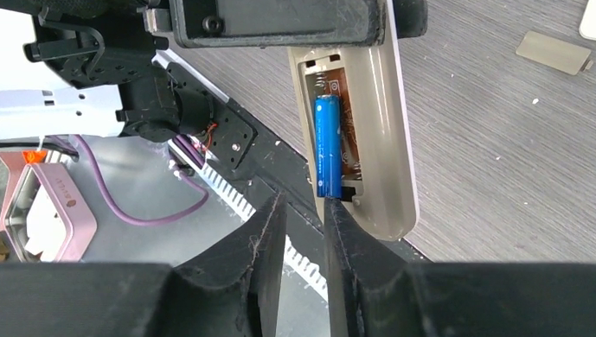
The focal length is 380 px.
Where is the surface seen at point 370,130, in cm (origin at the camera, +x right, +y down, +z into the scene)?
(2.7, -1.4, 14.0)

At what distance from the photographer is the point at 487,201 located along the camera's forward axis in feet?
1.208

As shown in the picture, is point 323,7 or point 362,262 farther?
point 323,7

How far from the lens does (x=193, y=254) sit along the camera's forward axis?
0.590m

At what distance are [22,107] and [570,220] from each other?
1.727 ft

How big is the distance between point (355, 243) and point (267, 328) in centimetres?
3.2

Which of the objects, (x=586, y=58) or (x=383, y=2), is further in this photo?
(x=586, y=58)

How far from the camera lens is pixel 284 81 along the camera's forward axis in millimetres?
486

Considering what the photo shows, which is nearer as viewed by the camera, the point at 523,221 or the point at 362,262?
the point at 362,262

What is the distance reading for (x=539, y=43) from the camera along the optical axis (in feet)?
1.097

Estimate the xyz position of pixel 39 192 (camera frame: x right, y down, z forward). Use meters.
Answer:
(-0.515, 0.047, 0.758)

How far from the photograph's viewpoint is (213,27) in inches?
6.20

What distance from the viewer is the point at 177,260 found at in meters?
0.610

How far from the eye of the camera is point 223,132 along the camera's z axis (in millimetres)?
532

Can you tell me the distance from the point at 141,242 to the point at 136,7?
20.22 inches

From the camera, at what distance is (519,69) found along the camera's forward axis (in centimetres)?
34.6

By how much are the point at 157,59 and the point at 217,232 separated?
29.7 cm
